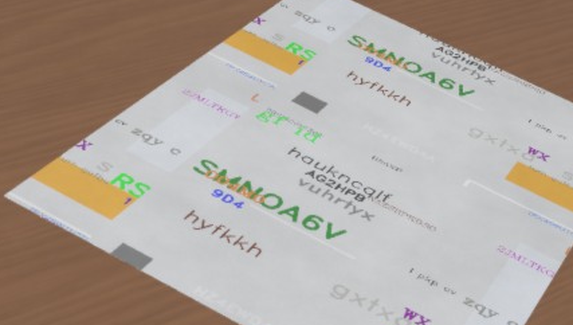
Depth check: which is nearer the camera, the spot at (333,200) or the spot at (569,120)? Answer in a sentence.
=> The spot at (333,200) is closest.
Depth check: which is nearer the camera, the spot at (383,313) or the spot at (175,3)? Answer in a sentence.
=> The spot at (383,313) is closest.
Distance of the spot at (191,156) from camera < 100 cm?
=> yep
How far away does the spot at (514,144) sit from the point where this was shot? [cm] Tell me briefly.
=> About 72.9 cm from the camera.
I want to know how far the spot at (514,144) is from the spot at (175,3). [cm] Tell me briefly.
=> Straight line: 19.8 cm.
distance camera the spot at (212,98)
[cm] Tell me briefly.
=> Maybe 69.2 cm.
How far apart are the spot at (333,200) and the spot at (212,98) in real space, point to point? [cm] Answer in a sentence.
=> I'd say 8.9 cm.
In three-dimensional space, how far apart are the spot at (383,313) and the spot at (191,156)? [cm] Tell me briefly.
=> About 12.2 cm apart.
